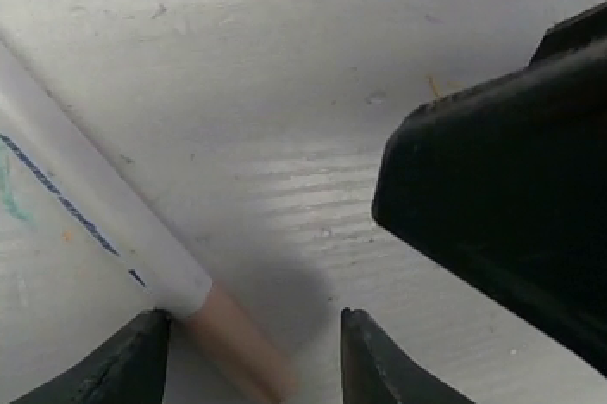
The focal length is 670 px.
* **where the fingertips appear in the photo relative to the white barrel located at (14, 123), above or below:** below
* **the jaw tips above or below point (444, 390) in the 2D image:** above
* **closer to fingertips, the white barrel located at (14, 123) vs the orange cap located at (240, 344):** the orange cap
